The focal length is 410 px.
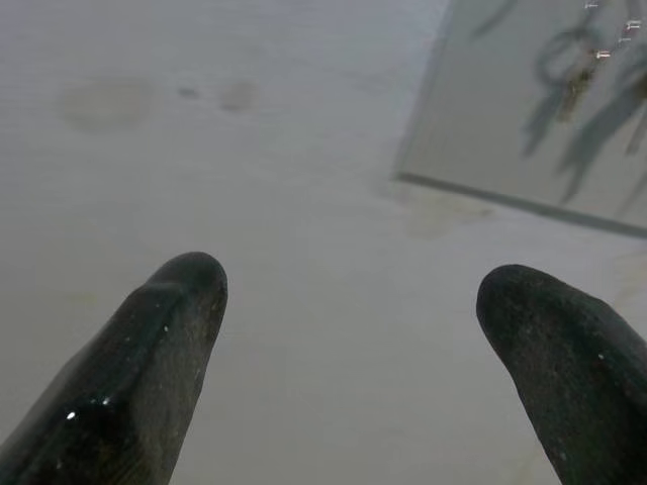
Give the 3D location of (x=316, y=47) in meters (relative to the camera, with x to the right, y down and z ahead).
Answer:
(-0.008, -0.155, 0.324)

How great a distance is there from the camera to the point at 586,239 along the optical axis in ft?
1.326

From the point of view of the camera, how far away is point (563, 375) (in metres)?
0.072

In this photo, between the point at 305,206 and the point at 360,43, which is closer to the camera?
the point at 360,43

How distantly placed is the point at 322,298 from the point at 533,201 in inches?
8.75

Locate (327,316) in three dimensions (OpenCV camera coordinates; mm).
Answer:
(-1, 77, 427)

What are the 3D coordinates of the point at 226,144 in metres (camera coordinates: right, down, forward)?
(-0.086, -0.084, 0.351)

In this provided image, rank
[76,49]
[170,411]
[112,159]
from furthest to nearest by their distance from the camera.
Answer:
[112,159] > [76,49] > [170,411]

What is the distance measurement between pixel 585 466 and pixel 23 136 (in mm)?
422

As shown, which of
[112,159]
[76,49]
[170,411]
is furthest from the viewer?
[112,159]

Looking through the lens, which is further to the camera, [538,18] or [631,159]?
[631,159]

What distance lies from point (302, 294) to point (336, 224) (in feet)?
0.269

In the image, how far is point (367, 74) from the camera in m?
0.333

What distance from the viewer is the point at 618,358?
0.063m

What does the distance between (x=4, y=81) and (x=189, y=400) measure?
370mm

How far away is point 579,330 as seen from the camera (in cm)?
7.1

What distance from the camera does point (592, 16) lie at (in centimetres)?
31.8

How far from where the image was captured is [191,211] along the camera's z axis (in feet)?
1.228

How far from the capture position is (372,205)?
0.380 m

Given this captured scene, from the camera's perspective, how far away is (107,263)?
1.285ft

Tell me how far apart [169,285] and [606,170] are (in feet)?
1.368

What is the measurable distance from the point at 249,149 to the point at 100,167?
5.13 inches

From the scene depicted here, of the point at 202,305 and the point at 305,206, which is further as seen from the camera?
the point at 305,206
